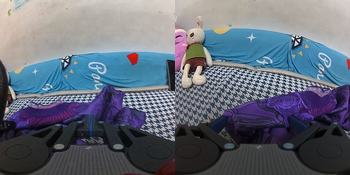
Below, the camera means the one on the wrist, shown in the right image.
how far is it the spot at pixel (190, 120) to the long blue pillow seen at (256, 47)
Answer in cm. 40.0 cm
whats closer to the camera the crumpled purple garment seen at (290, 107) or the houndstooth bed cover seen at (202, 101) The crumpled purple garment
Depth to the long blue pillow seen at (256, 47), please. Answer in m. 0.443 m
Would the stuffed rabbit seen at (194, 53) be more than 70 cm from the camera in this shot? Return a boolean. False
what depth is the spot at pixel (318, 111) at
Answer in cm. 15.5 cm
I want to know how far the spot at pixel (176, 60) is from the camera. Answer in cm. 35.8 cm
